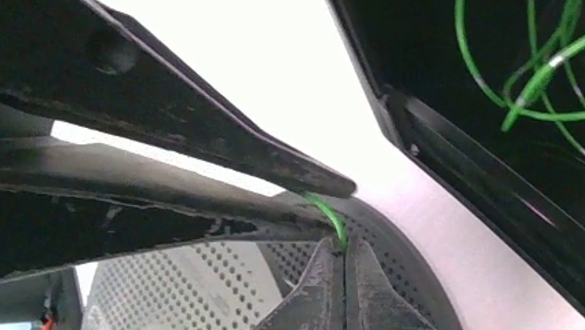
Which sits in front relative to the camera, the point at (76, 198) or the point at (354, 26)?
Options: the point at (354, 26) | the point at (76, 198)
the point at (76, 198)
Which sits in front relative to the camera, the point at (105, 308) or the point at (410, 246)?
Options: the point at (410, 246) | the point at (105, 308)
the point at (410, 246)
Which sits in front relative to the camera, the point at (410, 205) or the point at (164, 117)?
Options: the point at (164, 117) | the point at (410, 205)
the point at (164, 117)
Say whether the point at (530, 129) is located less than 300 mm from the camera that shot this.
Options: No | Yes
Yes
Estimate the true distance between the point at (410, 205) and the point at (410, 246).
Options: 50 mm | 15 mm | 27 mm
15 mm
